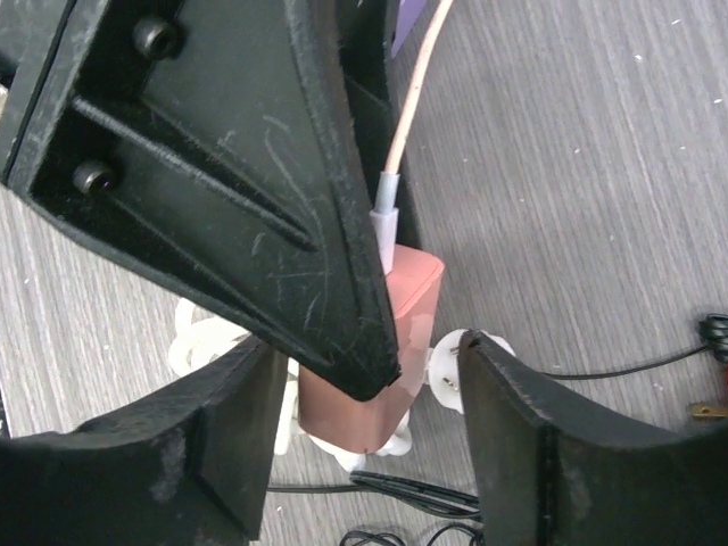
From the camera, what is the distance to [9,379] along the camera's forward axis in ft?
0.81

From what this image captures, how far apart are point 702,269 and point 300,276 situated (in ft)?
0.69

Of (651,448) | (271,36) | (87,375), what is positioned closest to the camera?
(651,448)

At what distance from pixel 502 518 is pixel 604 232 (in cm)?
17.6

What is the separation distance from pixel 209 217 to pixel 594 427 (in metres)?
0.08

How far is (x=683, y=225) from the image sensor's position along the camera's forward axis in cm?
22.5

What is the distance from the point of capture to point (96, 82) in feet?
0.28

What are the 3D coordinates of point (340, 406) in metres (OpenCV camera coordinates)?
(-0.006, 0.033, 0.121)

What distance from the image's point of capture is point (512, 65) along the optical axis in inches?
9.26

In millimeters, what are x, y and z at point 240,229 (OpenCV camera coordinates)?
(-24, -9, 99)

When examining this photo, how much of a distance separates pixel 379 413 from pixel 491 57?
0.623 ft

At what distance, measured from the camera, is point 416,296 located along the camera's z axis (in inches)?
4.80

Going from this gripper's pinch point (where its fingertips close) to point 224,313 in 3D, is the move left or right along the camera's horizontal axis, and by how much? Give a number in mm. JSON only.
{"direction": "left", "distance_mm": 31}

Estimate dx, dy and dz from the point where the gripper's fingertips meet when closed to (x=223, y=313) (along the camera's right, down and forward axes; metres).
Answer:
(-0.031, -0.012, -0.046)

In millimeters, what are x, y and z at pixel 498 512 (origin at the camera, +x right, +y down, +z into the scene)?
(26, 46, 92)

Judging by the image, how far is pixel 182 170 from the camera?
3.60 inches

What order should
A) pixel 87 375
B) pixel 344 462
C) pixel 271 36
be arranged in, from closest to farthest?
pixel 271 36 → pixel 344 462 → pixel 87 375

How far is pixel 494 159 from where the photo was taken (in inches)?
9.21

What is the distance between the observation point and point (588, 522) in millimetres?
57

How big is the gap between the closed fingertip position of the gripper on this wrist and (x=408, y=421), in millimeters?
98

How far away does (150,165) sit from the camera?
0.10 metres

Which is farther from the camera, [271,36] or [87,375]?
[87,375]

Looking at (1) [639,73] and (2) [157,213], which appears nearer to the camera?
(2) [157,213]

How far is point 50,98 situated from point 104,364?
0.632 ft

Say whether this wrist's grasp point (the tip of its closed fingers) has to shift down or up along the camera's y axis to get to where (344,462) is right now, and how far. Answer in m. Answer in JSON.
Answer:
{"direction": "down", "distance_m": 0.066}

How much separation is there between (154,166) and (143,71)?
1.7 cm

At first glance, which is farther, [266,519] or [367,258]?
[266,519]
